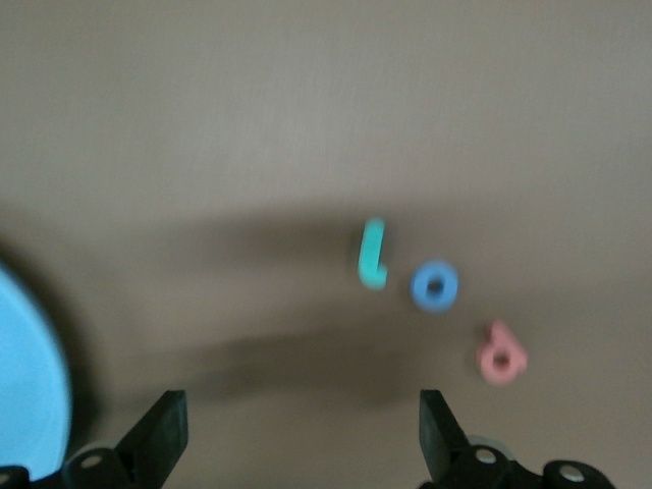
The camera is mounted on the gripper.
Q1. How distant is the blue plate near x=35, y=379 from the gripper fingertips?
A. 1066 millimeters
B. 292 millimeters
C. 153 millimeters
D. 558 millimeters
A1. C

